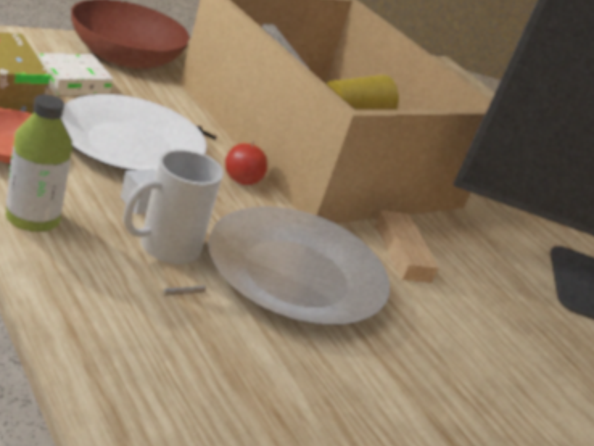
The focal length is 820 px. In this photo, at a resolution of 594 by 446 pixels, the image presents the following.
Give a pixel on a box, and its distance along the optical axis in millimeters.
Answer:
(76, 74), 1206 millimeters

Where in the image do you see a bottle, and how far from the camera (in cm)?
[39,168], 87.9 cm

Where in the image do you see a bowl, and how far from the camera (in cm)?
[127,31], 142.3 cm

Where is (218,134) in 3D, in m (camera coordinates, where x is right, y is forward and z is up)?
(-0.118, 1.244, 0.133)

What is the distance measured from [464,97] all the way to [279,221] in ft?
1.25

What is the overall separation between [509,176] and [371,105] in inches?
8.57

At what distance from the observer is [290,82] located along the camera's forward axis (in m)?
1.11

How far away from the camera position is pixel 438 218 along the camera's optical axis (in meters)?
1.23

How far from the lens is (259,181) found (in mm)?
1138

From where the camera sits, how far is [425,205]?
1220 millimetres

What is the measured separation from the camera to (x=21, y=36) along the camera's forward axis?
3.782 feet

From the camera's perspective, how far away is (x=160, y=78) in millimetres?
1347

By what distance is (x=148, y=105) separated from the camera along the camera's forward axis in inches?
47.58

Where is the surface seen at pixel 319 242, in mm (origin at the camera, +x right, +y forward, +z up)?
(29, 1061, -25)

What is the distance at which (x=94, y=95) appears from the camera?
117.9cm
